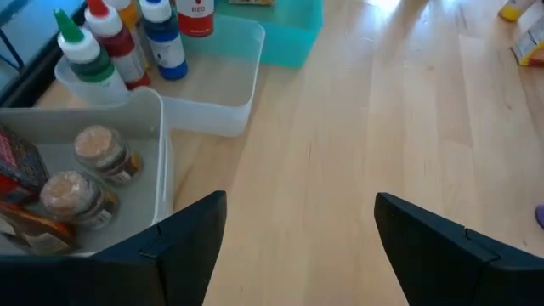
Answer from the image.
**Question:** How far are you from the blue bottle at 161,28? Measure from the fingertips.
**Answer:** 25.8 centimetres

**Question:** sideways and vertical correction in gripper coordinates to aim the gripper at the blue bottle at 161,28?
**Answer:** left by 12.6 centimetres, up by 8.2 centimetres

